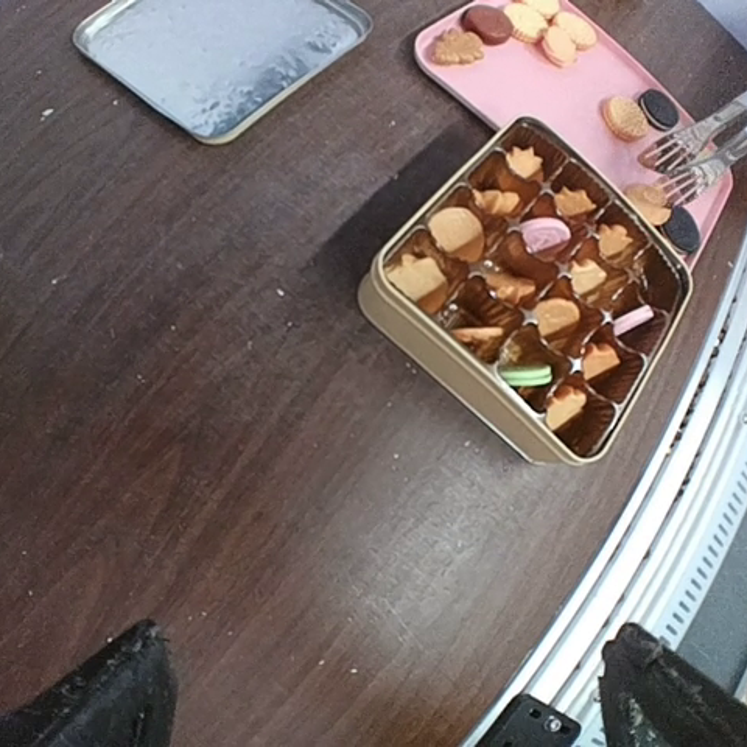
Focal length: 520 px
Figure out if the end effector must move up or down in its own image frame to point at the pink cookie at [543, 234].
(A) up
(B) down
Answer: A
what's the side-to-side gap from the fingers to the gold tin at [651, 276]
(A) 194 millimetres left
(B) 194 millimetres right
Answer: B
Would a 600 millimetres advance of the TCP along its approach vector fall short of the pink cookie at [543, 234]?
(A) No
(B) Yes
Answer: A
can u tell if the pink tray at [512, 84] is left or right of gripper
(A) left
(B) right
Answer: B
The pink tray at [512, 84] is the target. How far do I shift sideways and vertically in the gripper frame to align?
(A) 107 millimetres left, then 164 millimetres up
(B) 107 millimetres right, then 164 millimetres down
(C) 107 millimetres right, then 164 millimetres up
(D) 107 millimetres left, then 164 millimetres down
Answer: C
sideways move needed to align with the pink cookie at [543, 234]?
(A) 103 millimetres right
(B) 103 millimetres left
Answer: A
